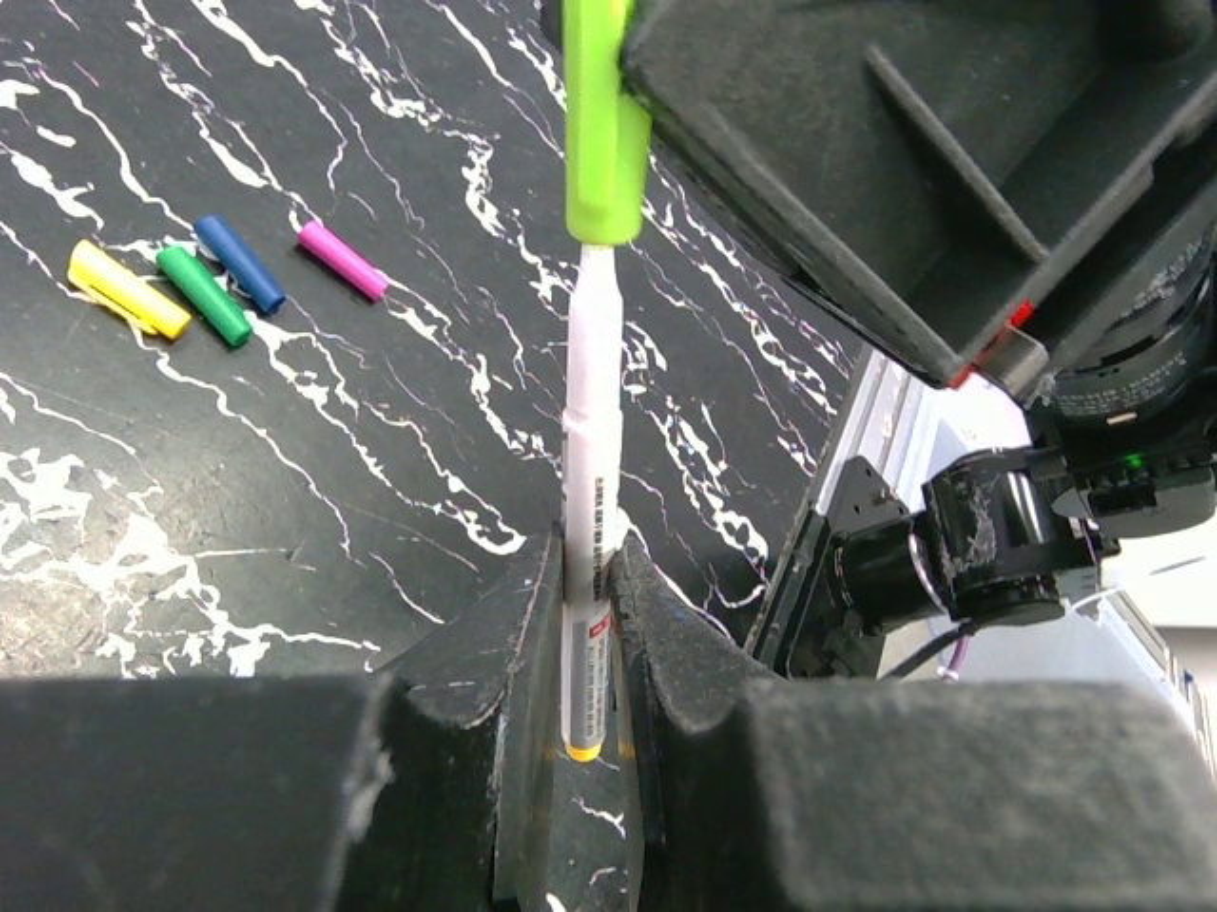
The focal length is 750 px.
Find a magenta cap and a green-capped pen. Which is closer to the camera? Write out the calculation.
Magenta cap: pixel (314, 238), depth ≈ 31.9 cm
Green-capped pen: pixel (179, 265), depth ≈ 27.8 cm
Comparison: 27.8 < 31.9
Closer to the camera: green-capped pen
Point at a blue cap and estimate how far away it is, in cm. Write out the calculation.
Location: (217, 236)
Edge pixels: (202, 218), (278, 306)
Size in pixels = √((278 - 202)² + (306 - 218)²) = 116 px
Actual size ≈ 4.4 cm
Distance = focal length × actual size / size in pixels = 750 × 4.4 / 116 = 28.4 cm
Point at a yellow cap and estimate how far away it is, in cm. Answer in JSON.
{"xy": [96, 274], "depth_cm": 25.9}
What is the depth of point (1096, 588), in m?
0.366
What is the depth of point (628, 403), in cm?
41.4
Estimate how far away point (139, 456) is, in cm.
25.5
